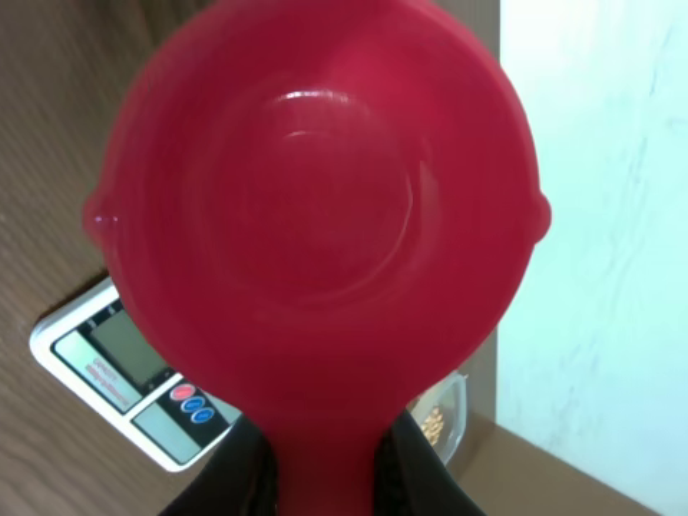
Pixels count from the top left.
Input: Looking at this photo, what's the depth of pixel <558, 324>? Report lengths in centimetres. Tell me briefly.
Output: Pixel <558, 324> has a depth from the camera of 69.1cm.
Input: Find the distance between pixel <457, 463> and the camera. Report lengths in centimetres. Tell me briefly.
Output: Pixel <457, 463> has a depth from the camera of 91.8cm.
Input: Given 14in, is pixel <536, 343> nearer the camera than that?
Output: nope
